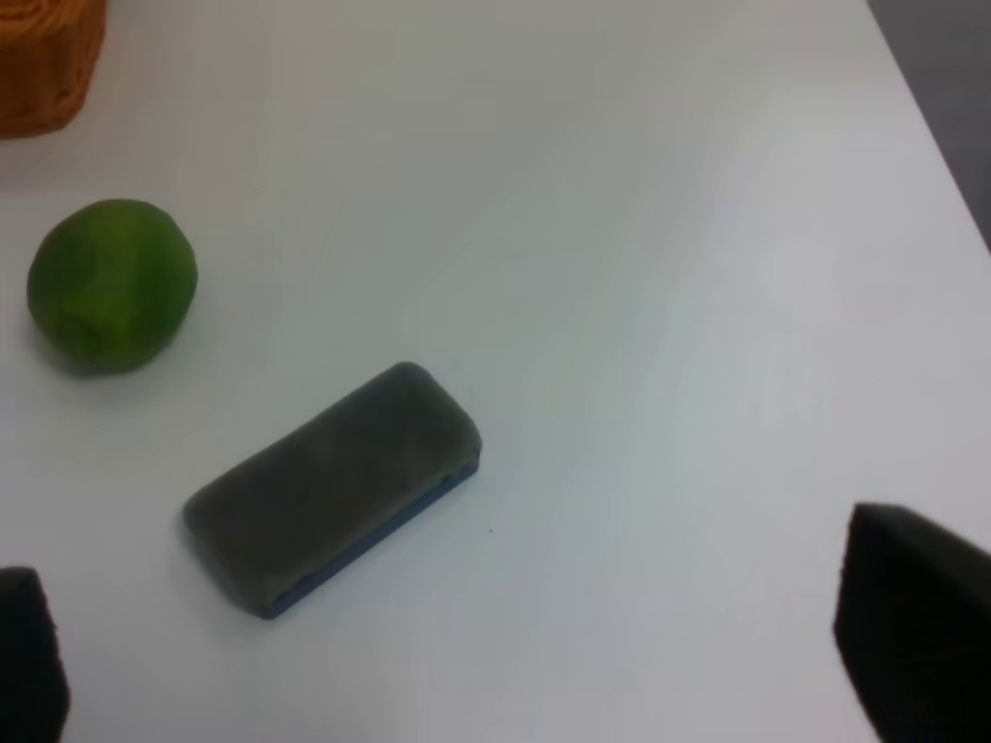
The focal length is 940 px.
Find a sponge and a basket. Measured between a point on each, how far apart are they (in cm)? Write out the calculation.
Sponge: at (332, 485), depth: about 33.2 cm
Basket: at (47, 62), depth: about 41.8 cm
Difference across the image: about 22.4 cm
Depth difference = 41.8 - 33.2 = 8.6 cm
Total distance = sqrt(difference across the image^2 + depth difference^2) = sqrt(22.4^2 + 8.6^2) = 24.0 cm
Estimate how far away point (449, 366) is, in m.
0.380
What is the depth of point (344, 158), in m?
0.449
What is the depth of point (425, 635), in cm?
31.5
